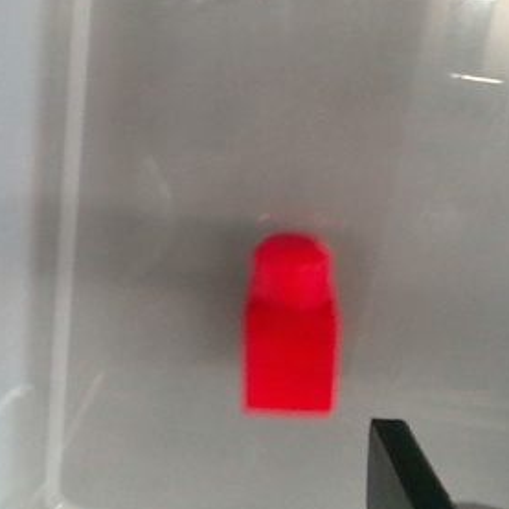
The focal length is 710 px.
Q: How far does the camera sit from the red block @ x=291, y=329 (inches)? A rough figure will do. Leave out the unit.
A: 9
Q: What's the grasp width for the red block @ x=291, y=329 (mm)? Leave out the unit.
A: 31
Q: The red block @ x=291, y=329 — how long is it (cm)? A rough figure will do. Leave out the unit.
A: 6
